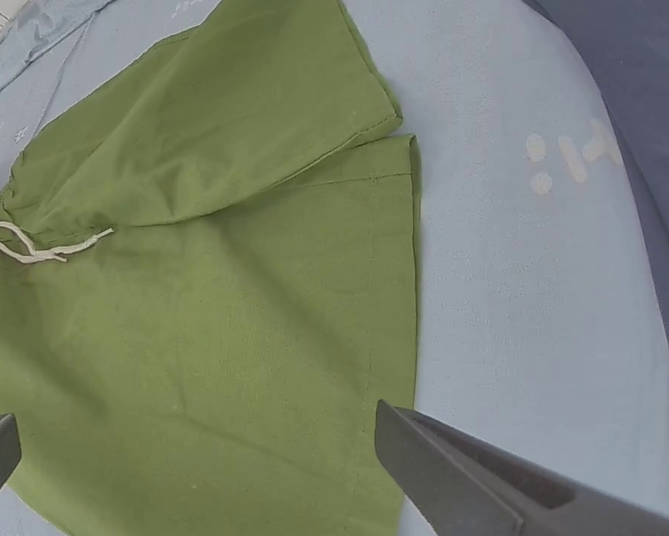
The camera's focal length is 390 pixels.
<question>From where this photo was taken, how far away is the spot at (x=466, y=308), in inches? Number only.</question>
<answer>7.3</answer>
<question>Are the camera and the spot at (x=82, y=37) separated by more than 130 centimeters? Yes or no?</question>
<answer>no</answer>
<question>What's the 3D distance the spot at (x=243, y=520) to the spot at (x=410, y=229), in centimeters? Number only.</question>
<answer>16.1</answer>
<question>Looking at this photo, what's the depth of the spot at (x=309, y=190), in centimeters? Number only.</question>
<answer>22.2</answer>
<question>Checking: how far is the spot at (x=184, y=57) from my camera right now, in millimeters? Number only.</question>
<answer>258</answer>
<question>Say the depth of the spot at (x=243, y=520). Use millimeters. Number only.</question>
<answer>168</answer>
